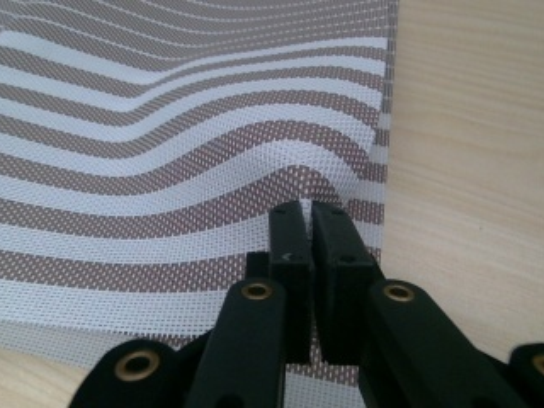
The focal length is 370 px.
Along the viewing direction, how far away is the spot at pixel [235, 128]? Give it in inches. 6.3 in
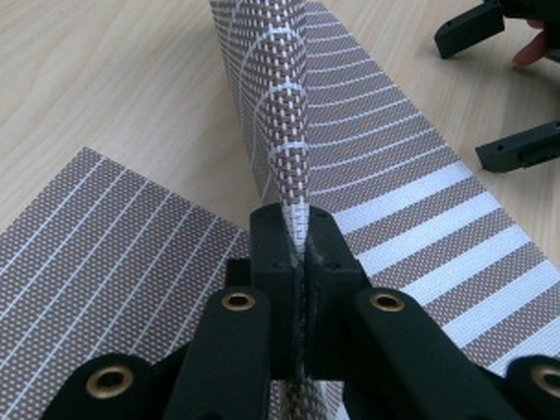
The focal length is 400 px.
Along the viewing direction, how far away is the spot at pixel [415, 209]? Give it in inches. 8.5 in
